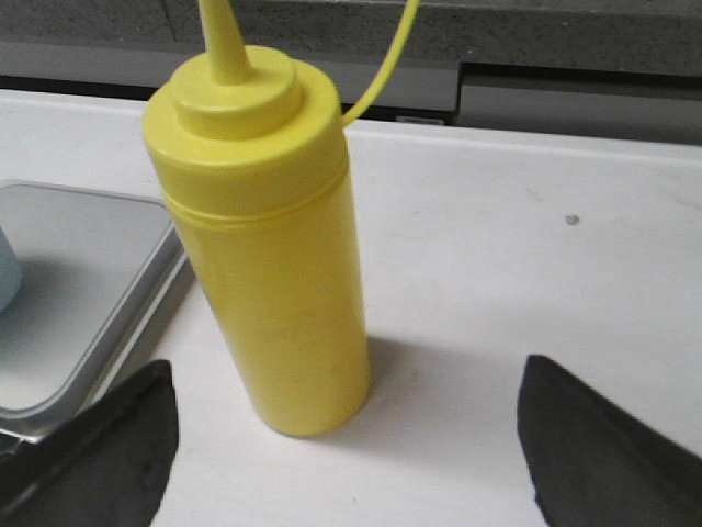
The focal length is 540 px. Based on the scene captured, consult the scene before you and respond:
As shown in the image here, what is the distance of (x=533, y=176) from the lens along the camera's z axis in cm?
38.2

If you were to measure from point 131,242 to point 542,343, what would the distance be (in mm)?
235

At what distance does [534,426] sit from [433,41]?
1.067 ft

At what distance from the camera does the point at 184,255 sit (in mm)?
323

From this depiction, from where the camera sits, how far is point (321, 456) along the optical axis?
0.254 metres

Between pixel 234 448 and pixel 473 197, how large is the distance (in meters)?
0.222

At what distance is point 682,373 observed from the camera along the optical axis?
27.1 centimetres

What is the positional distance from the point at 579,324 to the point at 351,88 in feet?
0.836

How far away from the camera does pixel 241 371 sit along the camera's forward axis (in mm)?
238

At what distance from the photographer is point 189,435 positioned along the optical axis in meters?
0.266

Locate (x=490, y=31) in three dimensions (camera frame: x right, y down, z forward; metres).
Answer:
(0.095, -0.146, 0.362)

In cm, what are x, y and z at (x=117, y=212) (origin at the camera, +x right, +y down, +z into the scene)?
(-13.9, -2.3, 32.9)

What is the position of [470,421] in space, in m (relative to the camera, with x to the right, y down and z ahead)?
(0.059, 0.082, 0.261)

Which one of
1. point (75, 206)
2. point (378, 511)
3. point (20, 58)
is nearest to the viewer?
point (378, 511)

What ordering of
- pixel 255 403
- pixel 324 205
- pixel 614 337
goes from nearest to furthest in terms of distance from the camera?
pixel 324 205 < pixel 255 403 < pixel 614 337

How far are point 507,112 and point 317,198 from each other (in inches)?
11.92

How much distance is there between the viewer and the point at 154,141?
155 millimetres

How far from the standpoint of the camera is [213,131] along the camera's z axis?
0.492 feet

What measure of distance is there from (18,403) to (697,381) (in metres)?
0.321

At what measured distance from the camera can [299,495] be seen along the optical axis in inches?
9.55

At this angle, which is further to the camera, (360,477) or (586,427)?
(360,477)

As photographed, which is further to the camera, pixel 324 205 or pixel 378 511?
pixel 378 511

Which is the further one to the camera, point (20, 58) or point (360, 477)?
point (20, 58)
